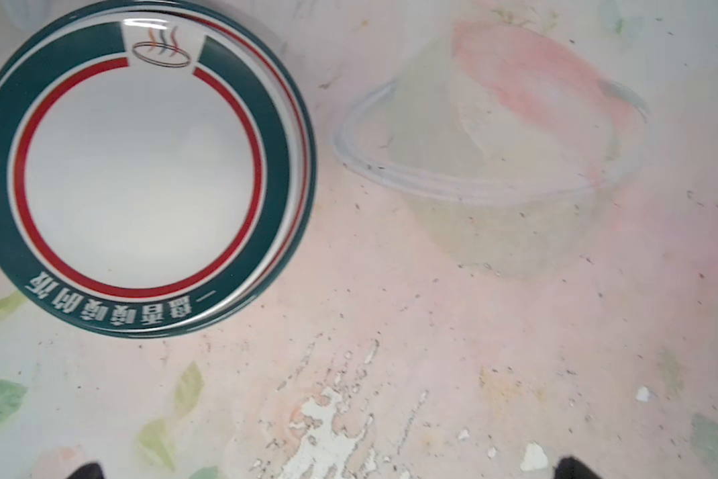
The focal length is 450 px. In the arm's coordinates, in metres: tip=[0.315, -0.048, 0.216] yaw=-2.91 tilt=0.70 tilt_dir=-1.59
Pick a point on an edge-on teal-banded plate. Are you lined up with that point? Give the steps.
Edge-on teal-banded plate: at (143, 172)
Spot straight below the gripper: (265, 361)
Error right in the picture ≈ -0.081 m
Error up in the picture ≈ 0.113 m
Picture right, in the arm's axes = (cos(yaw), sin(yaw)) = (cos(-2.91), sin(-2.91)) = (-0.973, -0.230)
Picture up, in the arm's axes = (-sin(yaw), cos(yaw)) = (0.230, -0.973)
Move = error right × picture right + error up × picture up = -0.081 × (-0.973, -0.230) + 0.113 × (0.230, -0.973) = (0.105, -0.091) m
Goal = tip + move = (0.315, -0.048) + (0.105, -0.091) = (0.420, -0.139) m
Length of the move = √(0.105² + (-0.091)²) = 0.139 m
Lined up (within 0.02 m)? 0.139 ≥ 0.02, so no
